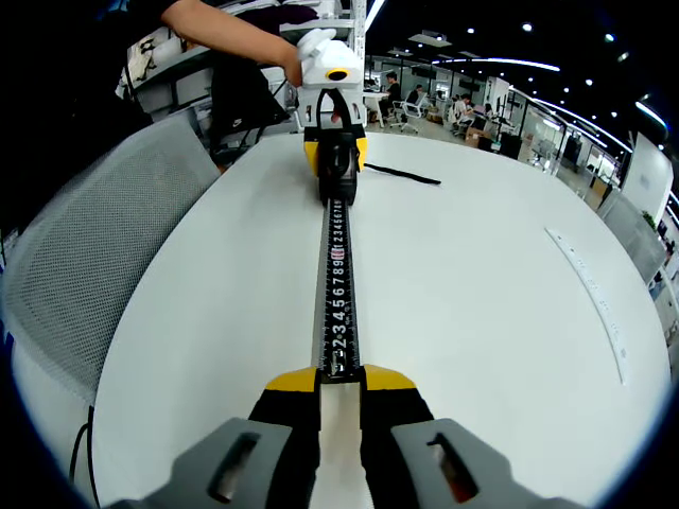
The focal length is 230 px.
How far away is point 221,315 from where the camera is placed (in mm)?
160

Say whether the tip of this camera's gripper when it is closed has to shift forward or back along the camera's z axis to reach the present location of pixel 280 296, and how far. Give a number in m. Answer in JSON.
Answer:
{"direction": "forward", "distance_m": 0.051}

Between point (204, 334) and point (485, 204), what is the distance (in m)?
0.40

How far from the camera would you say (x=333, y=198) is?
0.25 meters

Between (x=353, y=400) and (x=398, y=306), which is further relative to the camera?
(x=398, y=306)

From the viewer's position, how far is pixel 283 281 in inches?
7.38

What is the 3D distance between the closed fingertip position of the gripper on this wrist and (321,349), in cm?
2.0

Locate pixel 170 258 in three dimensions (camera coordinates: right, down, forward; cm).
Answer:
(-20.2, -0.4, 20.5)

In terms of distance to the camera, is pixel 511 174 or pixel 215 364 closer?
pixel 215 364

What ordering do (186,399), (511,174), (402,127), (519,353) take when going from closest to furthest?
(186,399), (519,353), (511,174), (402,127)

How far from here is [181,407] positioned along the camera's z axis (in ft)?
0.33

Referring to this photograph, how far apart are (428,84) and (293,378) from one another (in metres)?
6.38

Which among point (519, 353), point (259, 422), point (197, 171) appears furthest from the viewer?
point (197, 171)

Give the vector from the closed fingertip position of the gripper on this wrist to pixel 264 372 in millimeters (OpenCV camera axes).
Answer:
(-57, 13, 6)

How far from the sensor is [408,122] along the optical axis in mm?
4090

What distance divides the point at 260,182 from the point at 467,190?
1.129 ft

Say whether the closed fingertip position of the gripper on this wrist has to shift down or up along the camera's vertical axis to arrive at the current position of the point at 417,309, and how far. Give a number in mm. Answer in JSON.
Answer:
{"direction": "up", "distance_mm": 24}

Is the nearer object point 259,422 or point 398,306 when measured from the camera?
point 259,422

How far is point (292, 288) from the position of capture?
0.18 meters

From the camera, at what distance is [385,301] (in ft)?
0.57

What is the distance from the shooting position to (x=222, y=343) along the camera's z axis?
0.471ft

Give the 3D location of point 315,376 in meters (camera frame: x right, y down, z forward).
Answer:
(-0.013, 0.052, 0.091)

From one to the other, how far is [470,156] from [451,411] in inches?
23.75

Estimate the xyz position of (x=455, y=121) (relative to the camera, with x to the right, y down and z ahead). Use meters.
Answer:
(2.549, -3.194, 3.914)

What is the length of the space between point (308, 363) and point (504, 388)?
148 millimetres

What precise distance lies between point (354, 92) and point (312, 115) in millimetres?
68

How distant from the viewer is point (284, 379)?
3.41 inches
